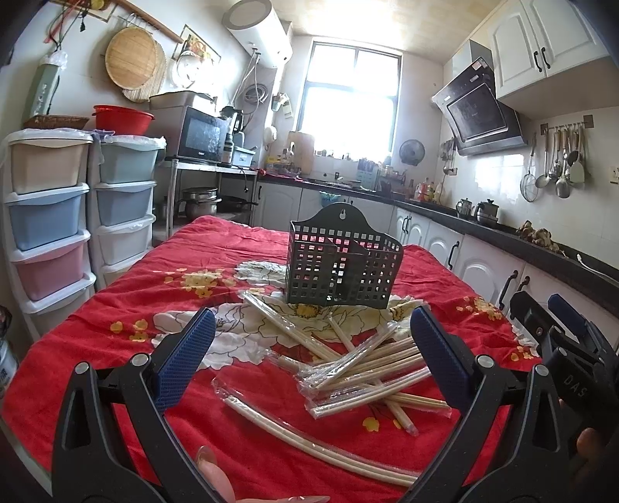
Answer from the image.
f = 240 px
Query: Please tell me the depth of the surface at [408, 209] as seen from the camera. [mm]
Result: Around 1589 millimetres.
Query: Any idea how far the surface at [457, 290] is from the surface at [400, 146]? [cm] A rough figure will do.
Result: About 234 centimetres, straight-line.
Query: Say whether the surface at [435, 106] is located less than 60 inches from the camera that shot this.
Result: no
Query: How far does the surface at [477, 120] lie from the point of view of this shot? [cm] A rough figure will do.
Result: About 121 centimetres from the camera.
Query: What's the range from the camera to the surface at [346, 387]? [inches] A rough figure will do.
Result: Roughly 8 inches from the viewpoint.
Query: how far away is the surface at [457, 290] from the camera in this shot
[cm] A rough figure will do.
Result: Roughly 49 centimetres from the viewpoint.
